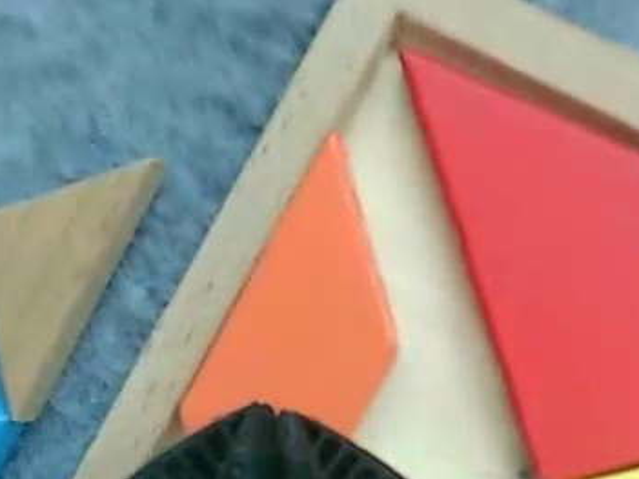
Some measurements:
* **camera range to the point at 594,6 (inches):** 5.0
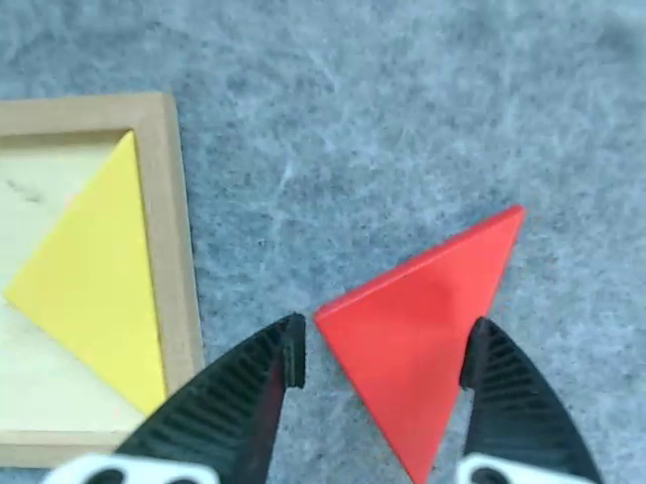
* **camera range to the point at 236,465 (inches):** 3.0
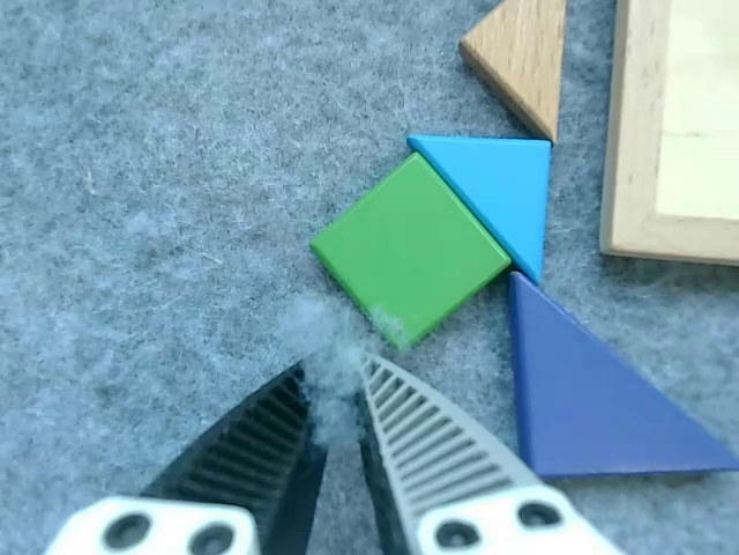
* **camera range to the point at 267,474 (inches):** 3.6
